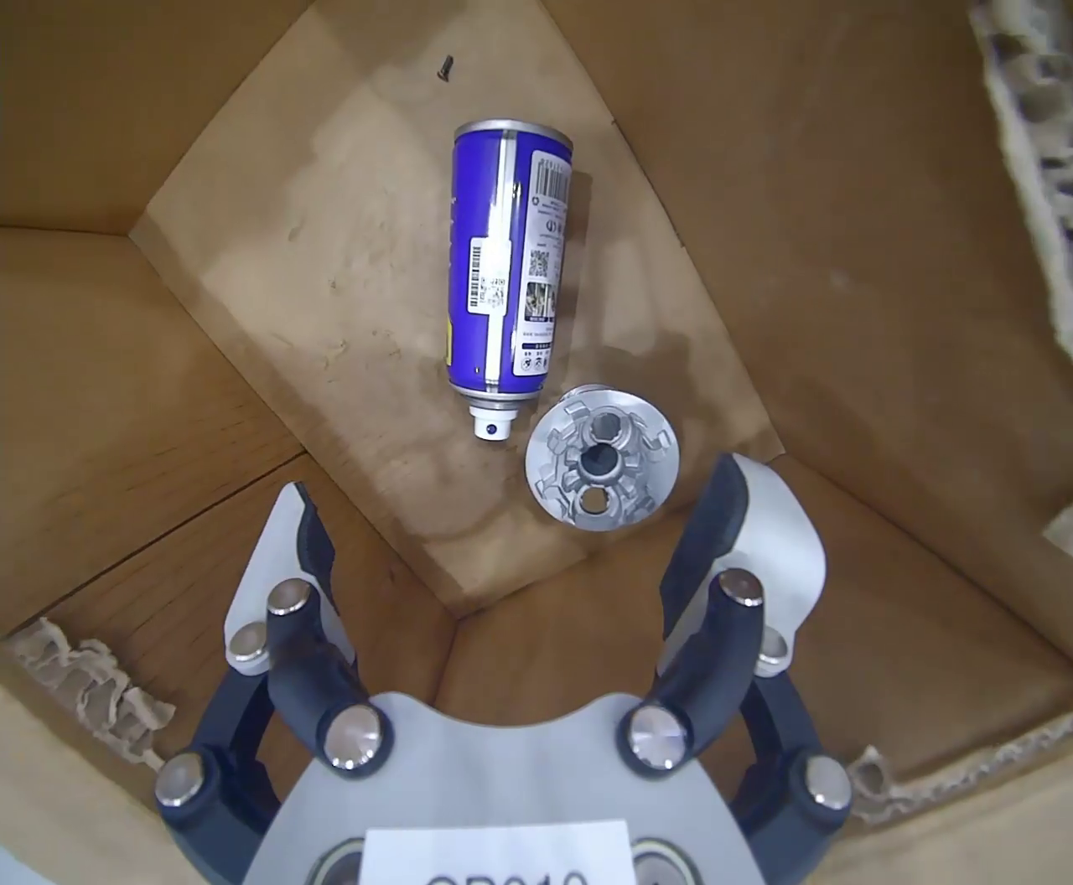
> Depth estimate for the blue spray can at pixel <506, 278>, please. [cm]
Around 15.1 cm.
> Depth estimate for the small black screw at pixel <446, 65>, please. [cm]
Around 16.1 cm.
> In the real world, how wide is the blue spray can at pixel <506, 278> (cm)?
Around 4.4 cm.
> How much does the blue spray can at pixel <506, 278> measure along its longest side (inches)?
Around 4.8 in.
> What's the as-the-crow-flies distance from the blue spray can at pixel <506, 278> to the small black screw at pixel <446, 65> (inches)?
Around 3.9 in.
